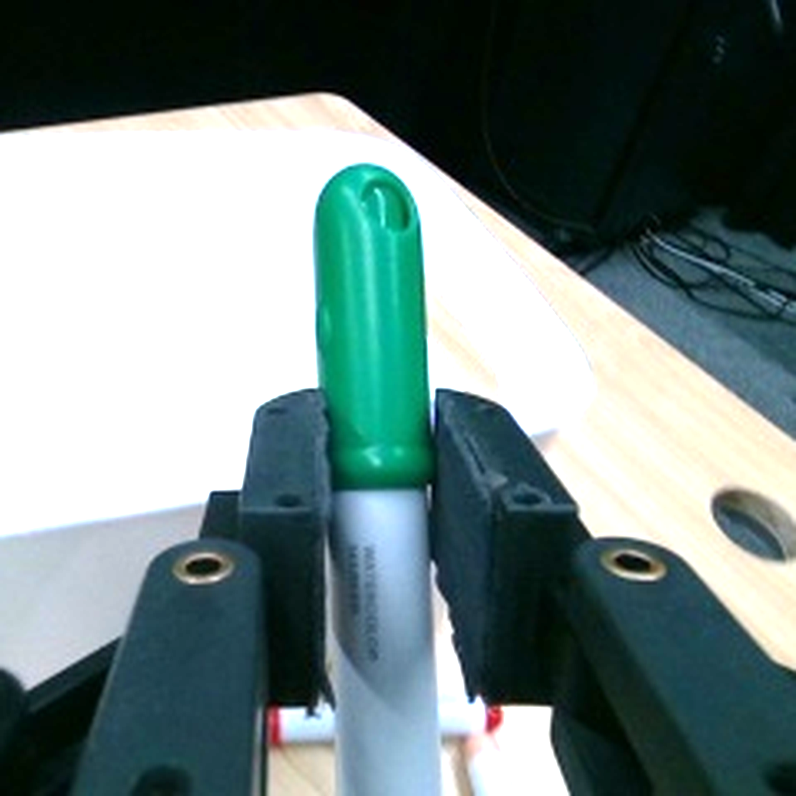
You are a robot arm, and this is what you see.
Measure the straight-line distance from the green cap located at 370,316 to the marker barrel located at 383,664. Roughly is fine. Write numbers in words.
five centimetres
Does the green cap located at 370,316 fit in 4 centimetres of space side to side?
yes
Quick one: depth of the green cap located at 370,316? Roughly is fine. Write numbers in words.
ten centimetres
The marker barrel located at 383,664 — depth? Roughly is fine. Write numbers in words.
nine centimetres
